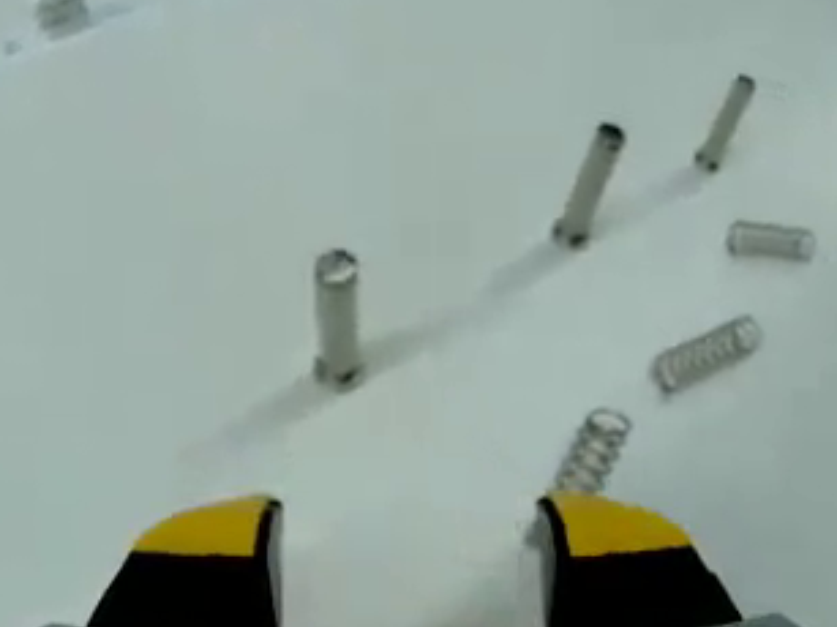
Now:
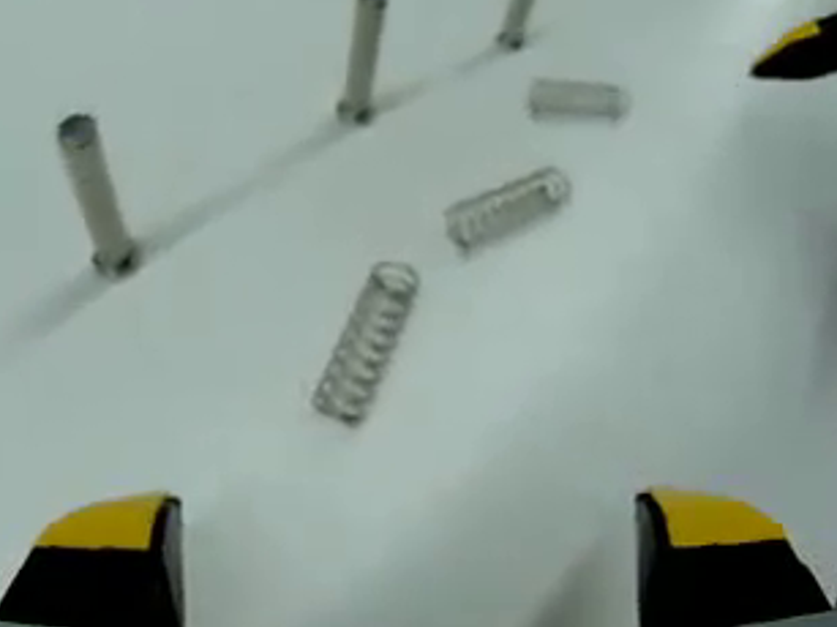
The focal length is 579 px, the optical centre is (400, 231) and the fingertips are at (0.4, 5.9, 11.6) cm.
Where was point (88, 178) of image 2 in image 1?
[337, 308]
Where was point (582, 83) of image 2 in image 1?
[777, 226]
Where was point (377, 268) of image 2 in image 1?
[593, 414]
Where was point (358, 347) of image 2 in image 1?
[571, 487]
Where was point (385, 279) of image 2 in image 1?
[600, 425]
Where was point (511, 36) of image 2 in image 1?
[709, 158]
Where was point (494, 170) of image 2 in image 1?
[696, 314]
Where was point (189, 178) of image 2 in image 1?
[410, 291]
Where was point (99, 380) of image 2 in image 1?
[320, 492]
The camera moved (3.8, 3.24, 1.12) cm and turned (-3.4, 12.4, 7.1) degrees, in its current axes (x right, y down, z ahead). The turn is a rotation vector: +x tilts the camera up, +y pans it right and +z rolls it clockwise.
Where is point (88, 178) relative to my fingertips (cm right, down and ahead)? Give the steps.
Match in image 1: (337, 308)
Lens distortion: too large to triangulate
Depth by eye ≈ 14.1 cm
Right of the camera ≈ -8.5 cm
Down from the camera ≈ -1.4 cm
Offset = (right, down, depth) - fingertips = (-8.5, -1.4, 14.1) - (0.4, 5.9, 11.6) = (-8.9, -7.3, 2.5) cm
Is that point where the fingertips would close? no
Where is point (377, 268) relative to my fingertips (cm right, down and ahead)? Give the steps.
Match in image 1: (593, 414)
Lens distortion: too large to triangulate
Depth by eye ≈ 18.2 cm
Right of the camera = (x - centre x) × depth / focal length = (377 - 400) × 18.2 / 579 = -0.7 cm
Down from the camera = (y - centre y) × depth / focal length = (268 - 231) × 18.2 / 579 = 1.2 cm
Offset = (right, down, depth) - fingertips = (-0.7, 1.2, 18.2) - (0.4, 5.9, 11.6) = (-1.1, -4.7, 6.6) cm
Is that point where the fingertips would close? no
